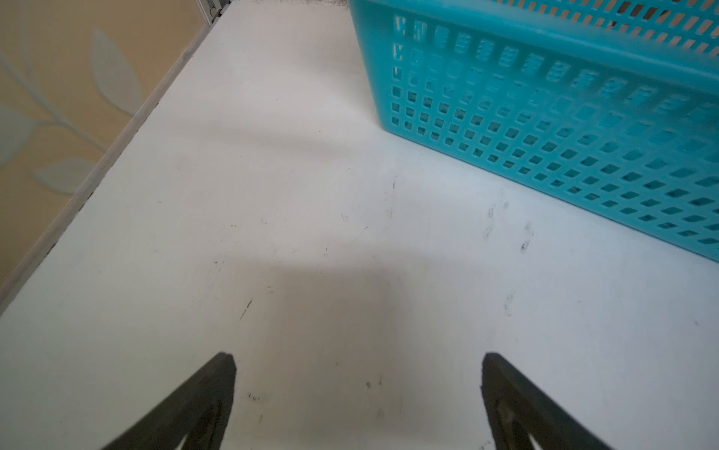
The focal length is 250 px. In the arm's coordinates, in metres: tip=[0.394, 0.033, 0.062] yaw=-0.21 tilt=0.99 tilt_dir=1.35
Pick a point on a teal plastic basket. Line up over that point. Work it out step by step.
Teal plastic basket: at (578, 105)
Where the gripper would land: (355, 372)
Error right in the image ≈ 0.101 m
Error up in the image ≈ 0.096 m
Image right, in the arm's axes = (cos(yaw), sin(yaw)) = (cos(-0.21), sin(-0.21)) = (0.978, -0.208)
Image up, in the arm's axes = (-sin(yaw), cos(yaw)) = (0.208, 0.978)
Move = error right * image right + error up * image up = 0.101 * (0.978, -0.208) + 0.096 * (0.208, 0.978) = (0.119, 0.073) m
New position = tip + move = (0.394, 0.033) + (0.119, 0.073) = (0.513, 0.106) m
Distance to move = sqrt(0.119^2 + 0.073^2) = 0.140 m
Lined up already (within 0.02 m)? 0.140 >= 0.02, so no
